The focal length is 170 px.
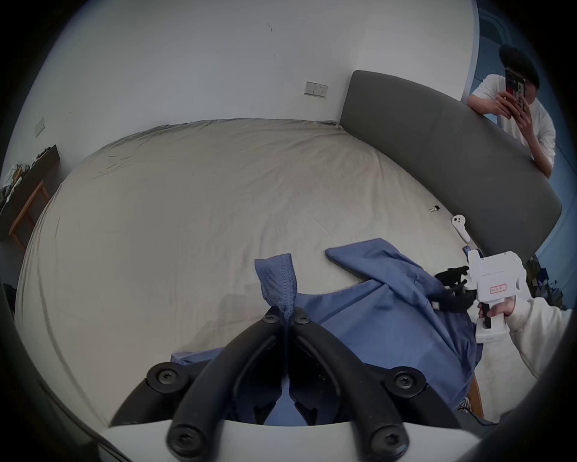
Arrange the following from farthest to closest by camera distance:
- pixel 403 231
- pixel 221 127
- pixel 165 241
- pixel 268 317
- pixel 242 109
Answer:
1. pixel 242 109
2. pixel 221 127
3. pixel 403 231
4. pixel 165 241
5. pixel 268 317

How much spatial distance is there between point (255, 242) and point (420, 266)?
36.3 centimetres

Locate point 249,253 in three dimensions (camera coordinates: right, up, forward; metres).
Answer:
(-0.070, -0.038, 0.298)

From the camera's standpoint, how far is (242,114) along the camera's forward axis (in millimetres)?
911

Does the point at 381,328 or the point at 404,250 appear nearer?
the point at 381,328

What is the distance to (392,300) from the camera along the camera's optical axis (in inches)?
10.37

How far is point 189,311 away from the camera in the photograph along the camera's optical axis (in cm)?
21.1

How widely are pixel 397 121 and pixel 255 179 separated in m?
0.877

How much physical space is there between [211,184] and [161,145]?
495 mm

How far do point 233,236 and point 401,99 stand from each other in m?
1.070

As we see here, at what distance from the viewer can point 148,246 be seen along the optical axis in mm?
264

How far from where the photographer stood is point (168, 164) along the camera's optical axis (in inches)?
18.27

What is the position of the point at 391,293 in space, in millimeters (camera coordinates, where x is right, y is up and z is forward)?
(192, -115, 270)

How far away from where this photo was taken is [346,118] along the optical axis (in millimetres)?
1056

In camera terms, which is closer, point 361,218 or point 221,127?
point 361,218

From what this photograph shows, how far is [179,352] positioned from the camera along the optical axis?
16.8 cm

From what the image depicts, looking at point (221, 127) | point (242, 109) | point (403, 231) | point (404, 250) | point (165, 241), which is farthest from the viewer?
point (242, 109)

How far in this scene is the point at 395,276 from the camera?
0.932 feet

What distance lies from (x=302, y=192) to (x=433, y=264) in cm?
41.0

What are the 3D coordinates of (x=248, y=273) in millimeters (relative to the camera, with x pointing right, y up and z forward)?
(-67, -68, 271)

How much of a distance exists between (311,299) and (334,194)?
31.3 centimetres

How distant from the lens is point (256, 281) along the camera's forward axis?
0.264 m

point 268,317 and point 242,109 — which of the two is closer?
point 268,317
